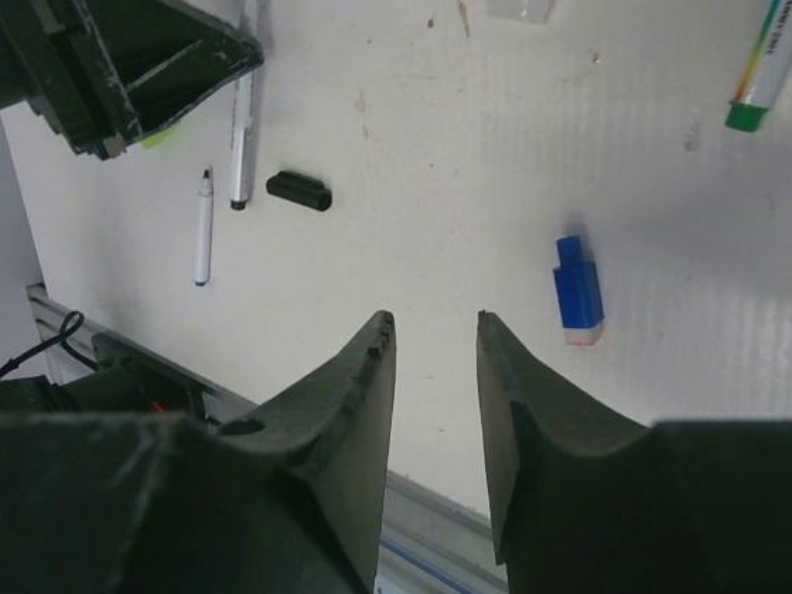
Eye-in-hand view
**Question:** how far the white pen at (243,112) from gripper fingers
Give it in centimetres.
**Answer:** I estimate 21.4 centimetres.

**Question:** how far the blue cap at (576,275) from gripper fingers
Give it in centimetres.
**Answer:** I estimate 7.1 centimetres.

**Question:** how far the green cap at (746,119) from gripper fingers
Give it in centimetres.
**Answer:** I estimate 10.5 centimetres.

